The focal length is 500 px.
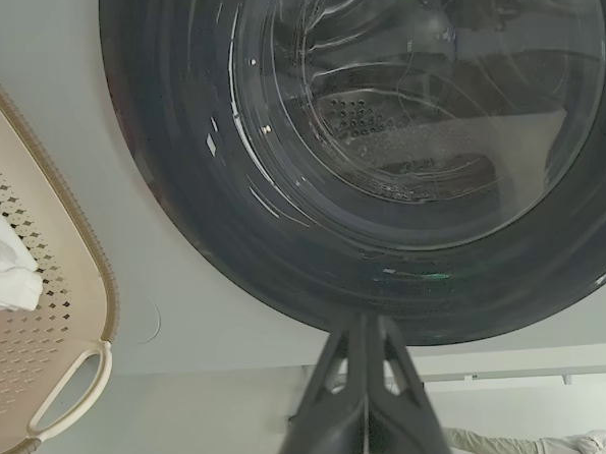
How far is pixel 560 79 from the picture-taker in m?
0.380

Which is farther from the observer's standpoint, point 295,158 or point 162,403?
point 162,403

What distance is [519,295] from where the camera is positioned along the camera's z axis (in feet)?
1.372

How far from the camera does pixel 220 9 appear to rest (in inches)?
15.77

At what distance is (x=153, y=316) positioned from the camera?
0.569 m

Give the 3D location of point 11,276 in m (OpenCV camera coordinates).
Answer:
(-0.207, 0.036, 0.388)

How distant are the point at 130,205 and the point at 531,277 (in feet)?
1.228

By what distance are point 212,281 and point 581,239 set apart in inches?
13.82

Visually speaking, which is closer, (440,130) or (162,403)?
(440,130)

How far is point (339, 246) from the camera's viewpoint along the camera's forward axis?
1.497 feet

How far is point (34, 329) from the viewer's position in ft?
1.600

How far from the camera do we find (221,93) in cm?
42.5

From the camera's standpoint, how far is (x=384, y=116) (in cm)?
44.4

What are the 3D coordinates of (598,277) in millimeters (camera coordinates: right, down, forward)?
(246, 42, 389)

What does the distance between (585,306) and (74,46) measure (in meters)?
0.502

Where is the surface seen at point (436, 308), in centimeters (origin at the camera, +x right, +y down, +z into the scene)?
(12.1, 7.5, 44.3)

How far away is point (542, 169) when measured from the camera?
406mm

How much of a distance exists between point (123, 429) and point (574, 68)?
683 mm

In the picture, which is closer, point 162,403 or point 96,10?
point 96,10

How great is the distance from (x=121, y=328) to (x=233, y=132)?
28.3 cm

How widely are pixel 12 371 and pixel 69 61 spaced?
265 mm
